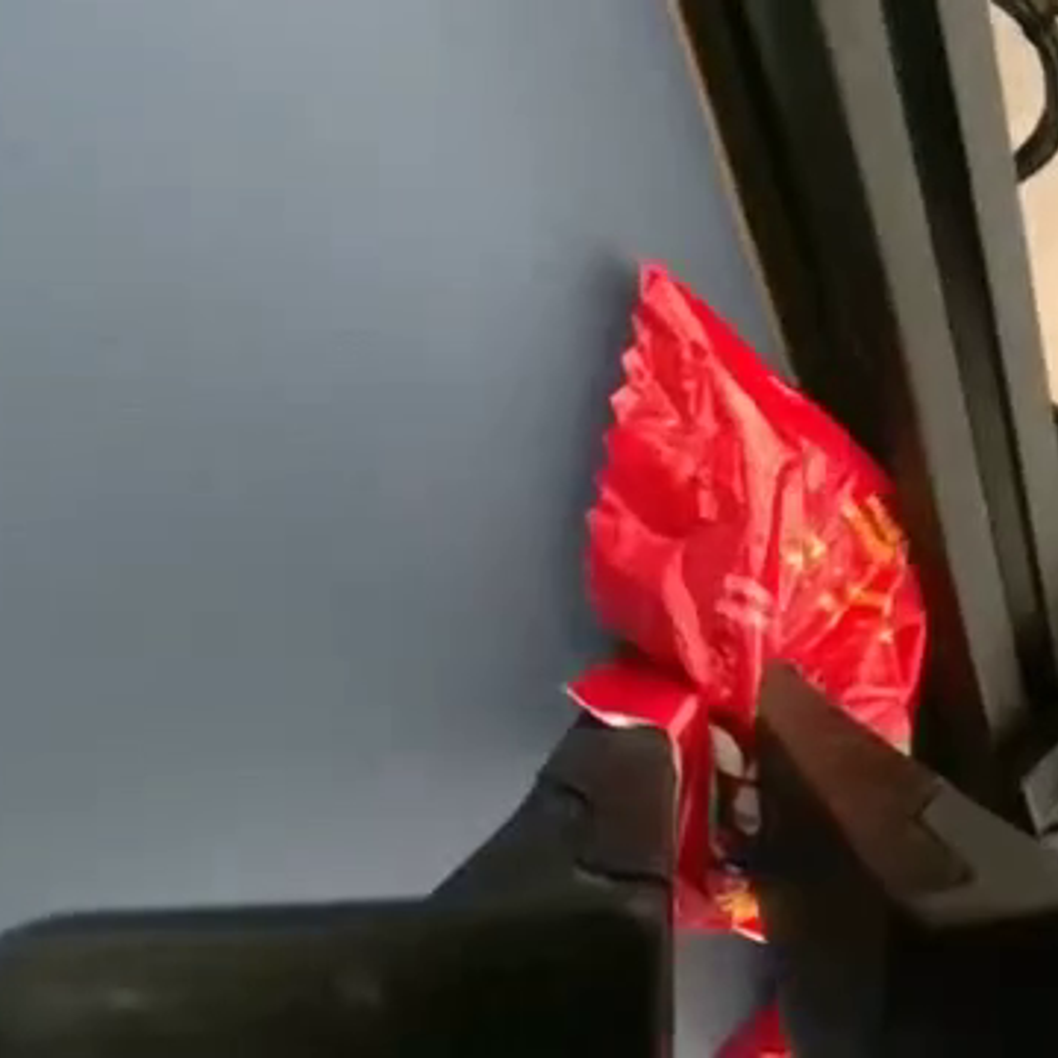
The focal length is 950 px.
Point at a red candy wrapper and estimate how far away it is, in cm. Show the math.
Pixel: (747, 548)
Edge pixels: (701, 927), (788, 387)
Apparent size = √((788 - 701)² + (927 - 387)²) = 547 px
True size ≈ 5.4 cm
Depth = focal length × true size / apparent size = 950 × 5.4 / 547 = 9.4 cm
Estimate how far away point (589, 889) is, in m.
0.058
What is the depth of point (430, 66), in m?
0.079
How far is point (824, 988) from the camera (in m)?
0.072
